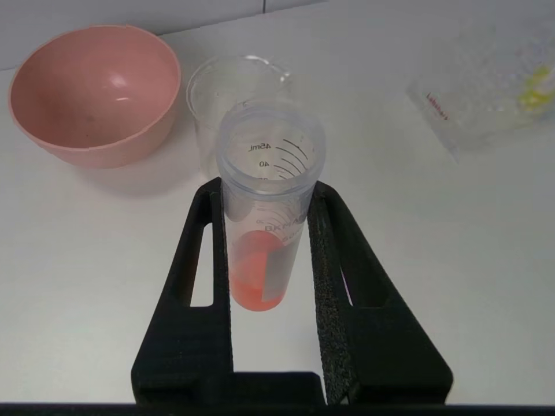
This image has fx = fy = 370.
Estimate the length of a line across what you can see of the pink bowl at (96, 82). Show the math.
Real size ≈ 14.5 cm
Opposite edges: (9, 93), (175, 99)
Apparent size = sqrt((175 - 9)^2 + (99 - 93)^2) = 166 px
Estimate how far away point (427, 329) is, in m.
0.305
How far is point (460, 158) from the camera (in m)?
0.379
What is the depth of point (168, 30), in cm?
46.4
